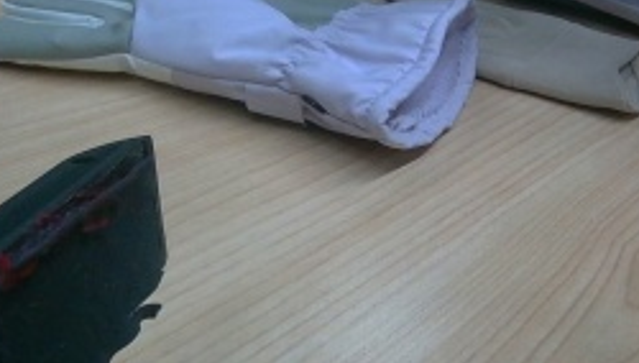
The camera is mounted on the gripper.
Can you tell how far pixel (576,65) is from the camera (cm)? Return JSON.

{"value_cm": 26.3}

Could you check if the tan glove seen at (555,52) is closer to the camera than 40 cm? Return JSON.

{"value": true}

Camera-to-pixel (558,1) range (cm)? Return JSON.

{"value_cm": 35.4}

